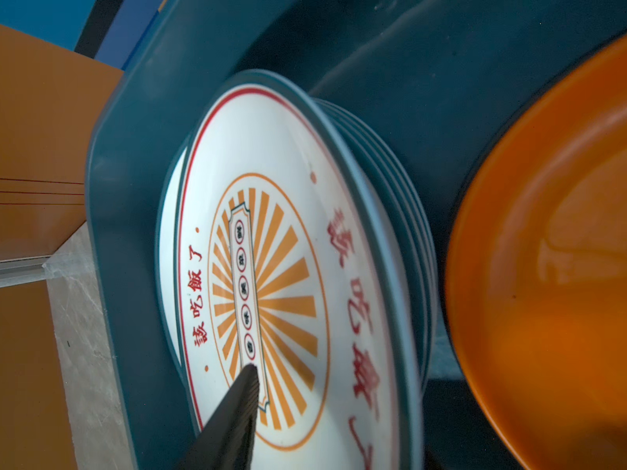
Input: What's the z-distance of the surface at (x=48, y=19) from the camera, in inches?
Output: I'd estimate 5.4 in.
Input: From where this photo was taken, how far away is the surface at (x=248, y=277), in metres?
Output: Depth: 0.129 m.
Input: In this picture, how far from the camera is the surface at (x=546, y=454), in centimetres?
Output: Around 9.1 cm.
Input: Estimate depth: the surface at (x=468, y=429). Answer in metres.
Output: About 0.121 m.
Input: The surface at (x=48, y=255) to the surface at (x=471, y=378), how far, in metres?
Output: roughly 0.763 m
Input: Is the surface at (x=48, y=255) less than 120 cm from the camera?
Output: Yes
